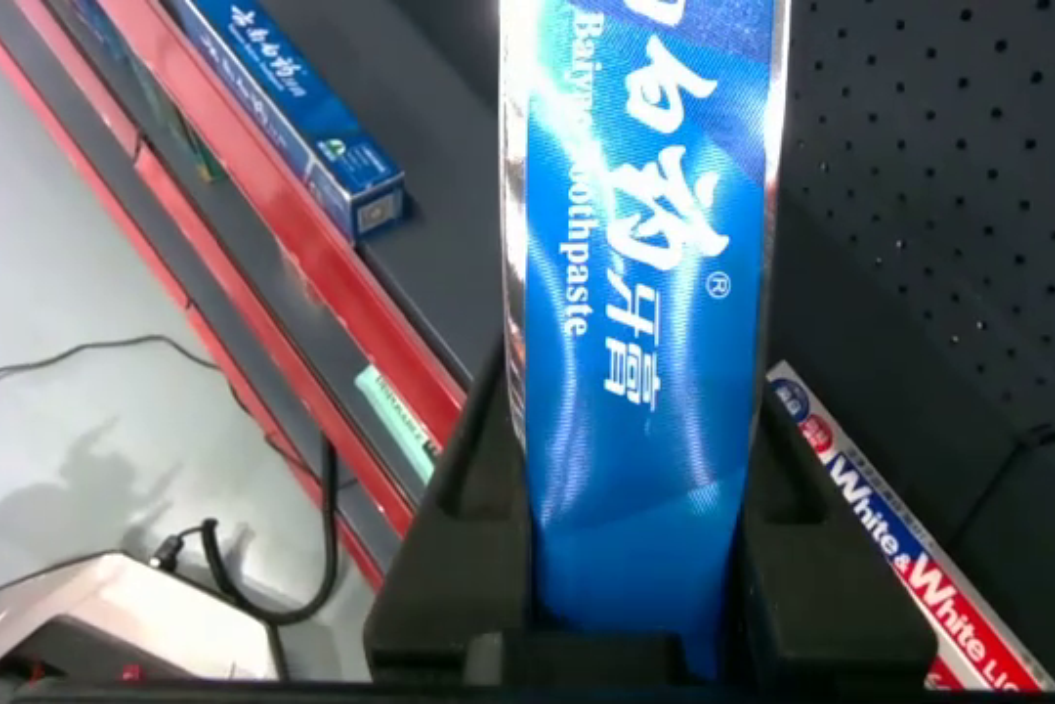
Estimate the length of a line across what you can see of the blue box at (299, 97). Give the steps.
True size ≈ 4.3 cm
Opposite edges: (263, 127), (321, 81)
Apparent size = √((321 − 263)² + (127 − 81)²) = 74 px
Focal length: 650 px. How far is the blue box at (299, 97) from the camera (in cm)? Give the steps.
Depth = focal length × true size ÷ apparent size = 650 × 4.3 ÷ 74 = 37.8 cm
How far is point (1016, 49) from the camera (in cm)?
35.5
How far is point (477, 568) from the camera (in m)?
0.077
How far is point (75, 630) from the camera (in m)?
0.855
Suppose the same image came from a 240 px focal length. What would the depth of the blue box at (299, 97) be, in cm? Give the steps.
Depth = focal length × true size ÷ apparent size = 240 × 4.3 ÷ 74 = 13.9 cm
